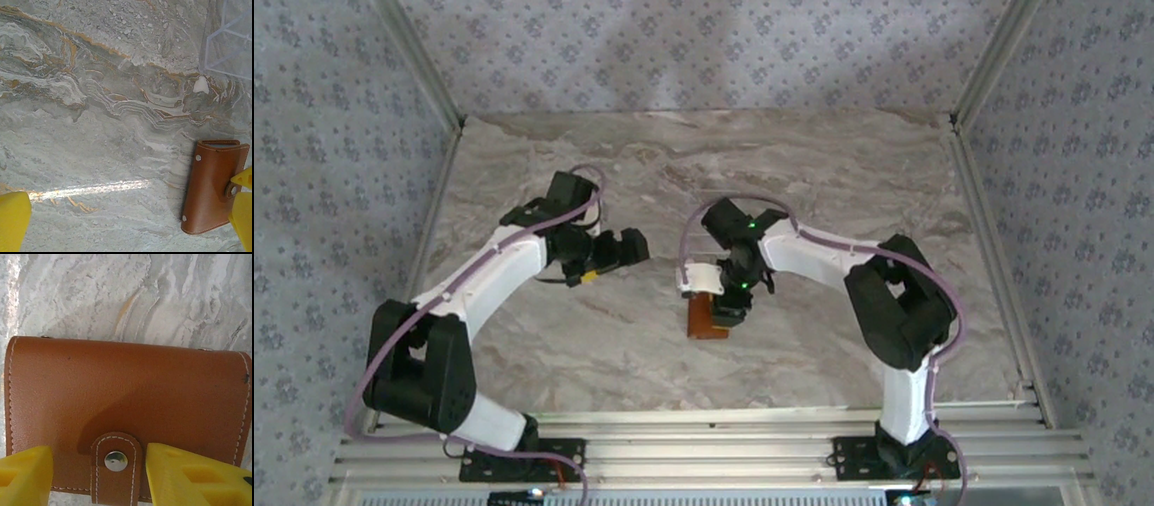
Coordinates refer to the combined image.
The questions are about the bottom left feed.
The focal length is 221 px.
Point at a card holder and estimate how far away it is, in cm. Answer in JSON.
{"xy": [124, 393], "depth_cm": 8.6}
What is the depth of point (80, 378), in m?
0.087
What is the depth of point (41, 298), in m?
0.117
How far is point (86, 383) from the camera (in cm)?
8.7
